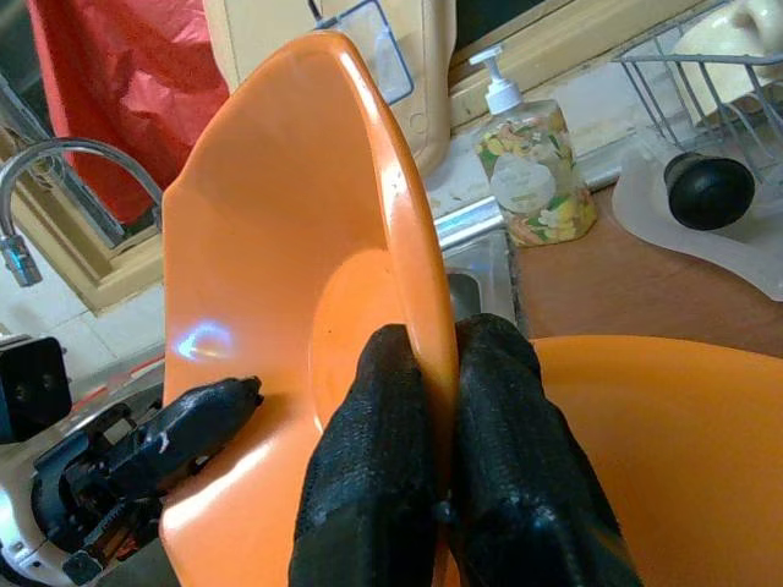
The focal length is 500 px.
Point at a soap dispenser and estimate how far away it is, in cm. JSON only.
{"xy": [523, 146], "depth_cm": 42.2}
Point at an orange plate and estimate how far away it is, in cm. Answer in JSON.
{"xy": [300, 241], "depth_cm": 20.3}
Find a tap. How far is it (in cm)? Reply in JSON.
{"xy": [20, 263], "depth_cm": 52.5}
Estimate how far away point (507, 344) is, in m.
0.08
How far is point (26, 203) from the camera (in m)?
0.71
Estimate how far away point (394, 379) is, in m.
0.07
